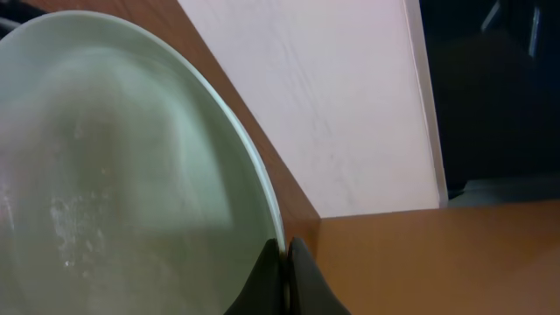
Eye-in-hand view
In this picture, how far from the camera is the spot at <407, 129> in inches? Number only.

25.0

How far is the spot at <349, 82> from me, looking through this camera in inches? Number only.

22.6

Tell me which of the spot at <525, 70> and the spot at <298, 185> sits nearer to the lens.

spot at <525, 70>

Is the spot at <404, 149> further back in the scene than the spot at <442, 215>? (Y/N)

N

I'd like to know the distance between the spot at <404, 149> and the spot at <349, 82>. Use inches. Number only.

9.0

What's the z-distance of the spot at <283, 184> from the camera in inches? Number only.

29.7

